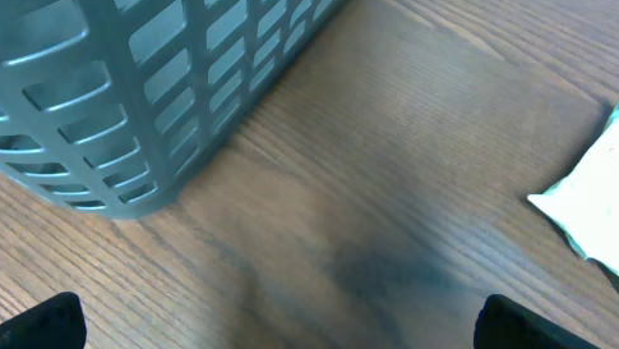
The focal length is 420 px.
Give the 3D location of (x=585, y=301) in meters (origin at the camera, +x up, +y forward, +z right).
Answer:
(-0.073, 0.250, 0.158)

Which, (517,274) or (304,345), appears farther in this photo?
(517,274)

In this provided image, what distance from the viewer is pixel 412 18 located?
13.58 inches

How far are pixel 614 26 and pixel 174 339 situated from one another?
42.0cm

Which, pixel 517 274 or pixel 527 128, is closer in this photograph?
pixel 517 274

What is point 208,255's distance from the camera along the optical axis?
9.26 inches

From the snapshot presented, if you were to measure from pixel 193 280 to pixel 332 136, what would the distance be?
0.423 ft

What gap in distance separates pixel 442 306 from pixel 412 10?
0.237 metres

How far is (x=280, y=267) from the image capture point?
0.237 metres

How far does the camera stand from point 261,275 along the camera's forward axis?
234 millimetres

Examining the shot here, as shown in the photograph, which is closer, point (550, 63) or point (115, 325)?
point (115, 325)

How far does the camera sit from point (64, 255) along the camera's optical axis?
0.225 metres

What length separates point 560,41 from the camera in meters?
0.352

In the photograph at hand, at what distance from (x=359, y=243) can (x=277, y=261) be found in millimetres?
50

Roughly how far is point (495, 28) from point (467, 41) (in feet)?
0.105

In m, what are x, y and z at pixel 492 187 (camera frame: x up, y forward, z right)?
(-0.008, 0.278, 0.118)

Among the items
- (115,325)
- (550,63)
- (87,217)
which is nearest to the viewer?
(115,325)

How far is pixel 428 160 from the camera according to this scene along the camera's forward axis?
282mm

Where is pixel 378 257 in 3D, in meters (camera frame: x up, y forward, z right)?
(-0.049, 0.247, 0.040)

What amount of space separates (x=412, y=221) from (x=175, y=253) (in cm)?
14.3

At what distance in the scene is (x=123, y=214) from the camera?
222 mm

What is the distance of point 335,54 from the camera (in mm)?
316

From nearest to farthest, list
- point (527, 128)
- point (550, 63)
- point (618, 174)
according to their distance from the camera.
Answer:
point (618, 174) → point (527, 128) → point (550, 63)
